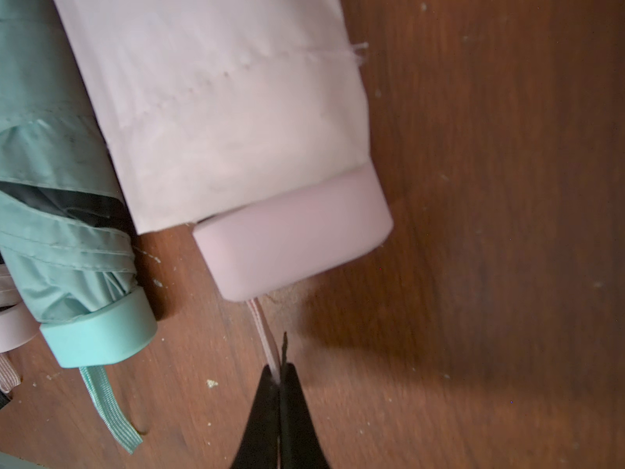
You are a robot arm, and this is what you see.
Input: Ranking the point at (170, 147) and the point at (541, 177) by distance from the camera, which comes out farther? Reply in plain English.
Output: My answer is the point at (541, 177).
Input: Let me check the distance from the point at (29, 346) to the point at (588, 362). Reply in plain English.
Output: Close to 29.5 cm.
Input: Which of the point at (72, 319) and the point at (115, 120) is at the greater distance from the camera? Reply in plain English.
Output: The point at (72, 319) is more distant.
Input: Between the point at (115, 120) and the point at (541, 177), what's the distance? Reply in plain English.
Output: approx 11.2 cm
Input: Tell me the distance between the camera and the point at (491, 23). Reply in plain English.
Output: The camera is 7.1 cm from the point at (491, 23).
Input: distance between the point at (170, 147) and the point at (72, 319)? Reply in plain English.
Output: Approximately 9.5 cm.
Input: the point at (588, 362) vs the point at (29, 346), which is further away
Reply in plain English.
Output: The point at (29, 346) is more distant.
